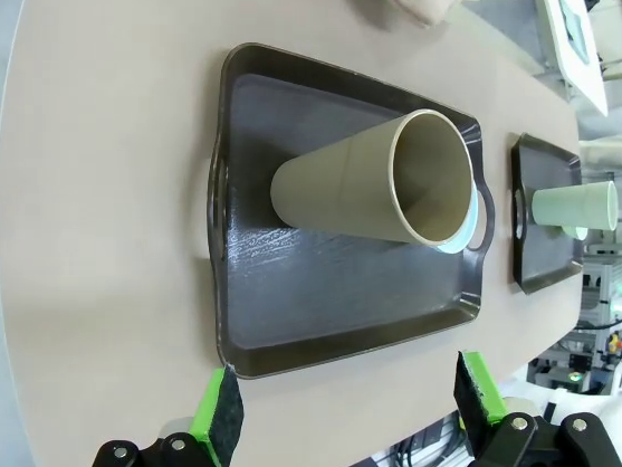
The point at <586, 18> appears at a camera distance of 118.9cm.
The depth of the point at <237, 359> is 33.4cm.
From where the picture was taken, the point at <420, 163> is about 29.4cm away.
